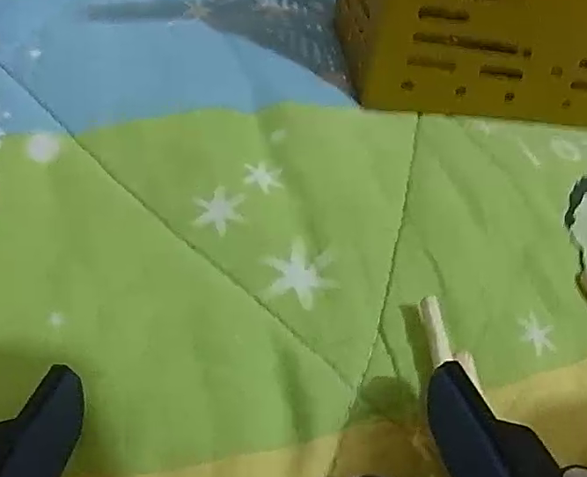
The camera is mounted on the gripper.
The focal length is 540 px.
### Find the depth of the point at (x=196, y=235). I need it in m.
Roughly 0.15 m from the viewpoint.

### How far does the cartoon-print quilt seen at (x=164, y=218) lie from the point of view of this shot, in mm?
Depth: 156 mm.

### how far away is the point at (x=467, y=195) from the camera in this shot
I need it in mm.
About 173 mm from the camera.

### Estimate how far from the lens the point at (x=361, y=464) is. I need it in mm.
Close to 118 mm.

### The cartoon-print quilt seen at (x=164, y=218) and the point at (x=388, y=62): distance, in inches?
roughly 4 in

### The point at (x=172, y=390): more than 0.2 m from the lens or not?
No

